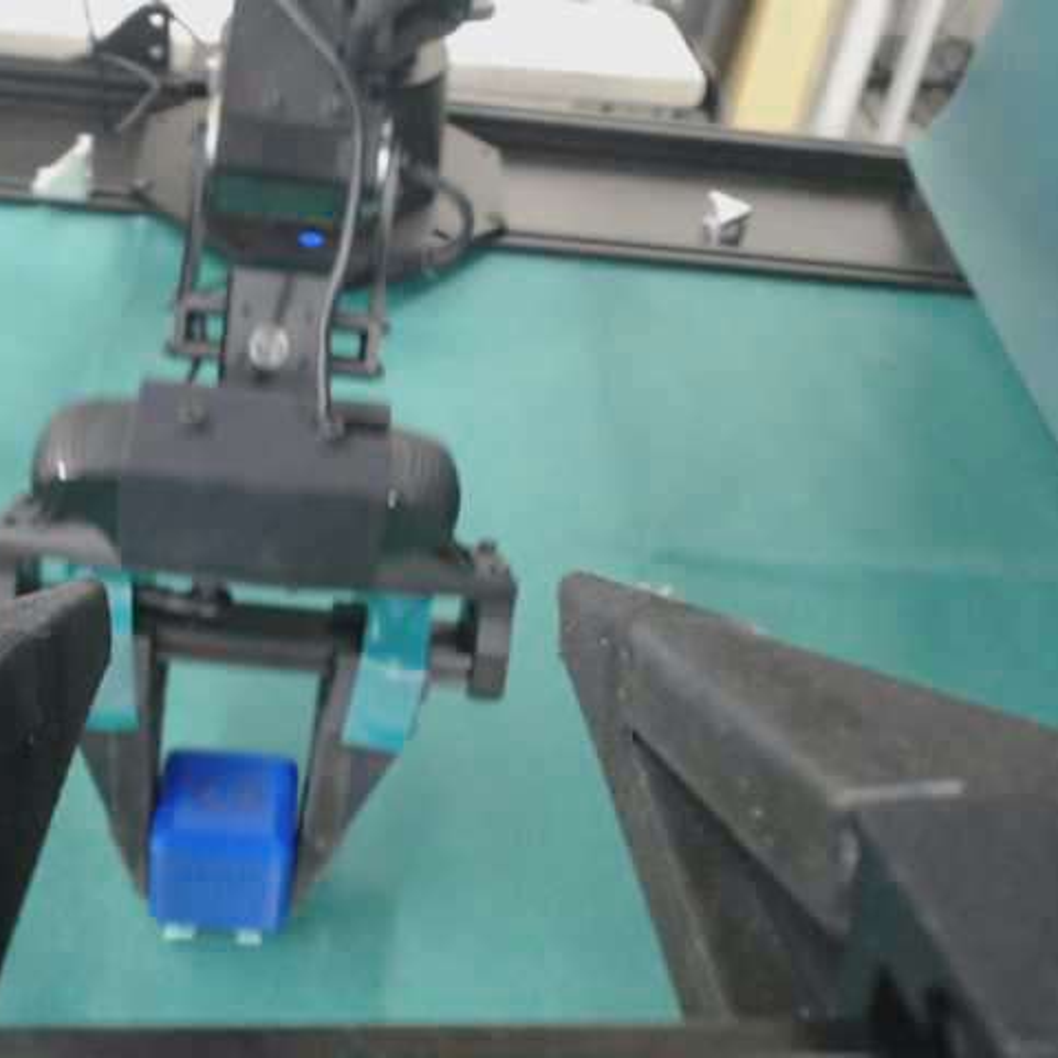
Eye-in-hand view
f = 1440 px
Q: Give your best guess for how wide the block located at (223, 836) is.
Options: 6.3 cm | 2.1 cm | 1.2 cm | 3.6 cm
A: 3.6 cm
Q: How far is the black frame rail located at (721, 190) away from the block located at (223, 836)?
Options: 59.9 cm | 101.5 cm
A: 59.9 cm
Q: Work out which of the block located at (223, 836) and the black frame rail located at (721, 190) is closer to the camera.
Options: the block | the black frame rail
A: the block
